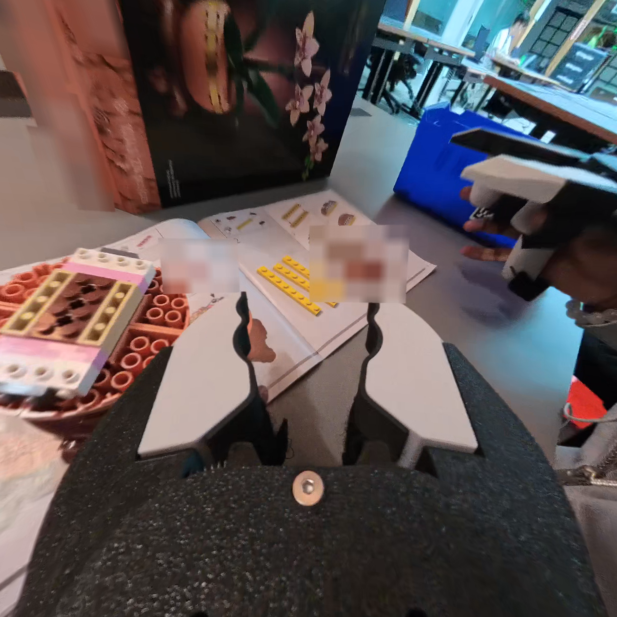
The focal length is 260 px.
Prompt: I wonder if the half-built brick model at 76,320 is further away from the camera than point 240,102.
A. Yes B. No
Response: B. No

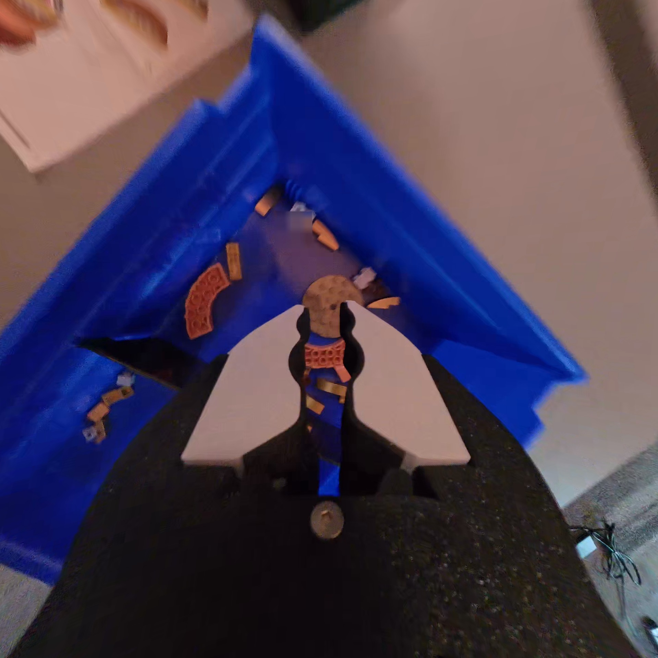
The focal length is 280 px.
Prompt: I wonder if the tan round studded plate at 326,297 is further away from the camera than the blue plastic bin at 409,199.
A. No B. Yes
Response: B. Yes

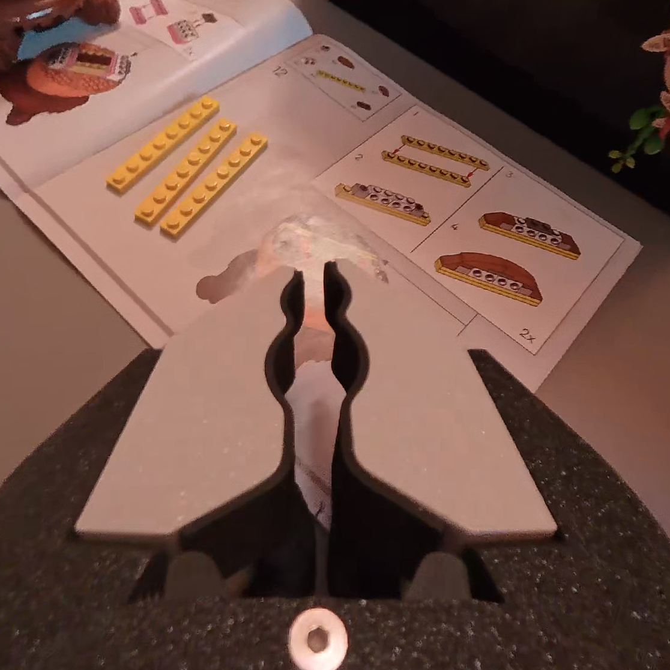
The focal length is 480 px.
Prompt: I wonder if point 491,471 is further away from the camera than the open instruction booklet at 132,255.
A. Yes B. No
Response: B. No

